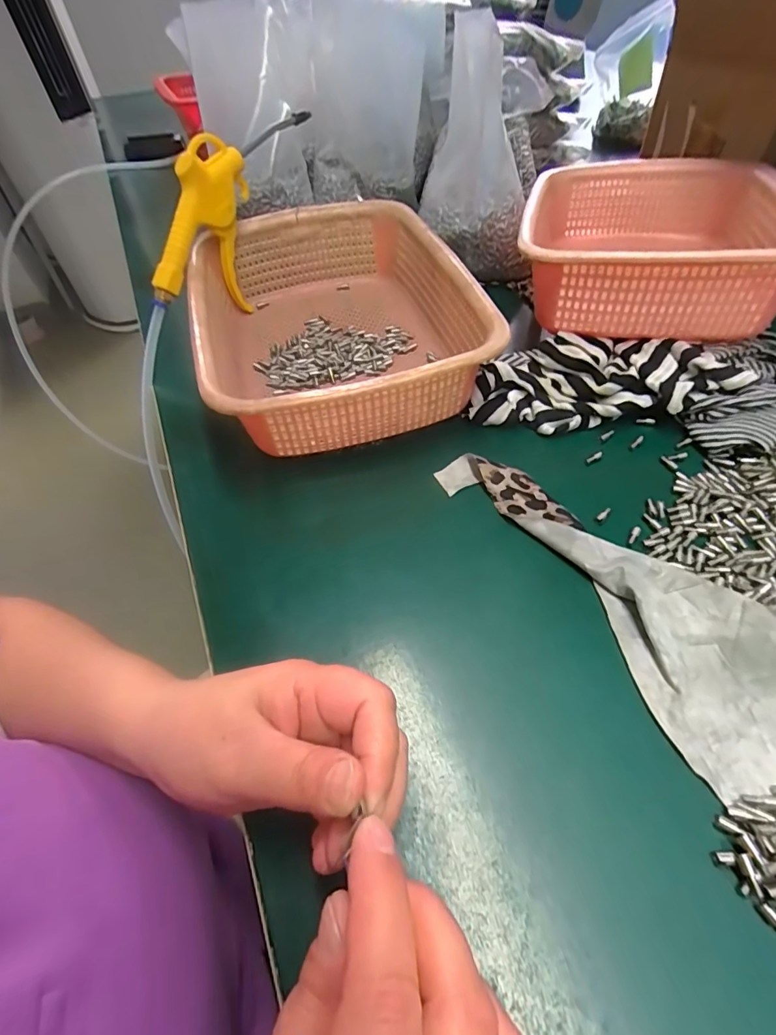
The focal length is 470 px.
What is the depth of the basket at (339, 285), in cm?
40.7
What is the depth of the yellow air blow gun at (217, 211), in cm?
44.4
